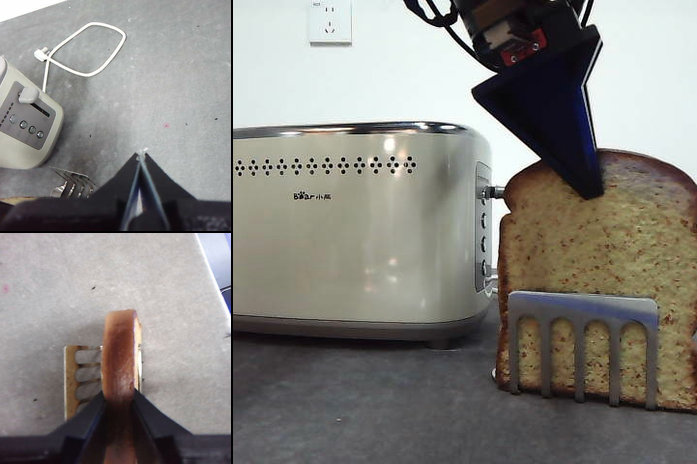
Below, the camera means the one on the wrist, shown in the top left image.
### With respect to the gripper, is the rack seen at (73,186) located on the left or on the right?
left

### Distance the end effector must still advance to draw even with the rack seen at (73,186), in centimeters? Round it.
approximately 21 centimeters

